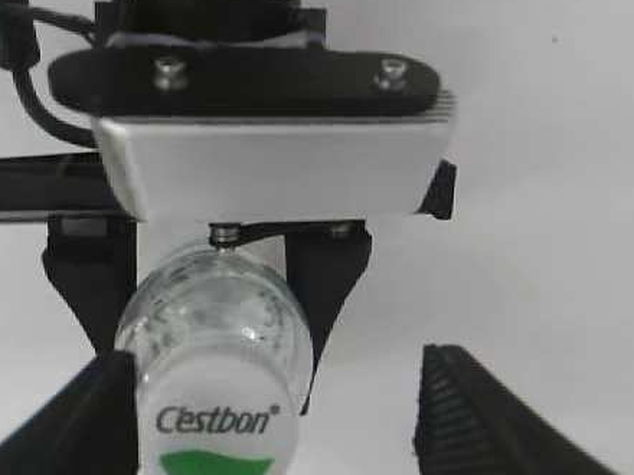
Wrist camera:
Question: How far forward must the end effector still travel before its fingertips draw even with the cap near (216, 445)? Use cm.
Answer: 0.9 cm

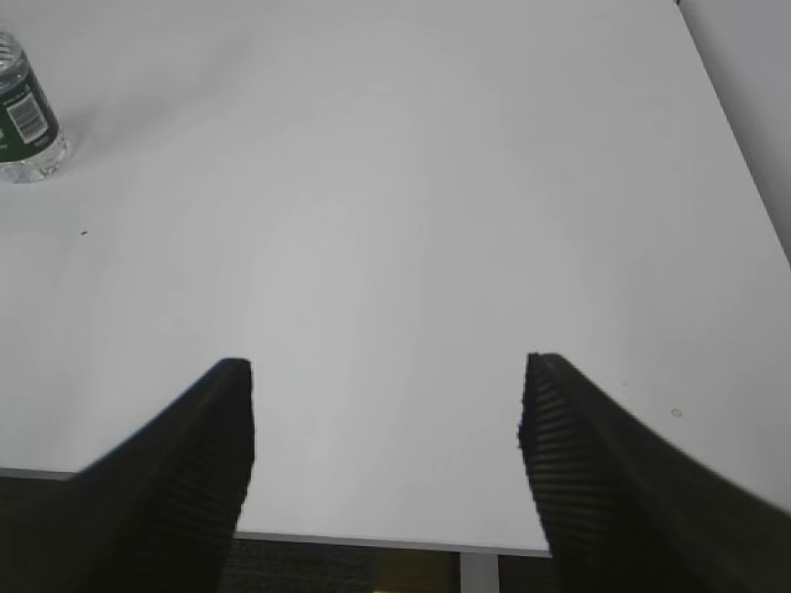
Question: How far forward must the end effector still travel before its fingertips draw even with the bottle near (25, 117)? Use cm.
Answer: 32.7 cm

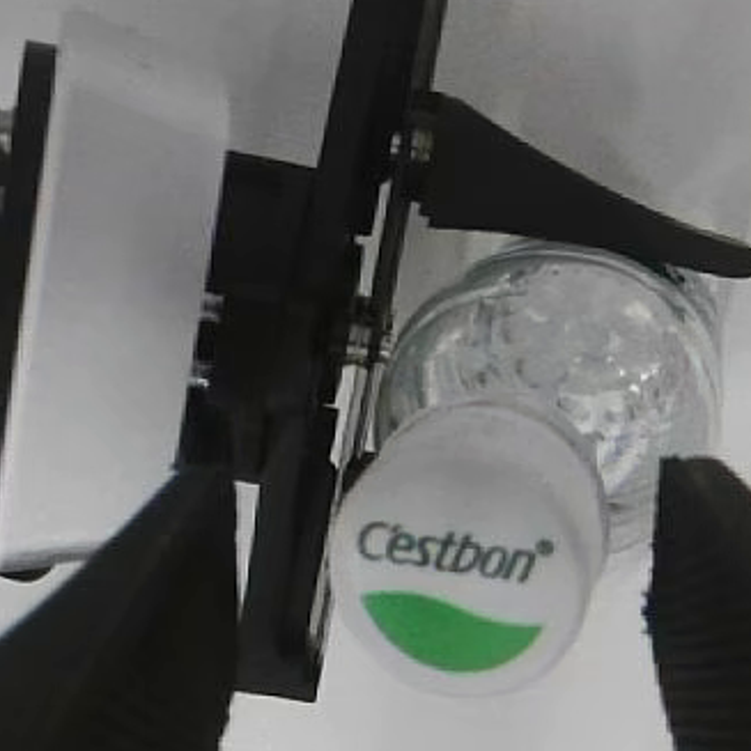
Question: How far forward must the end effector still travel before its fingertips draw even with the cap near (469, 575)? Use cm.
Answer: 0.6 cm

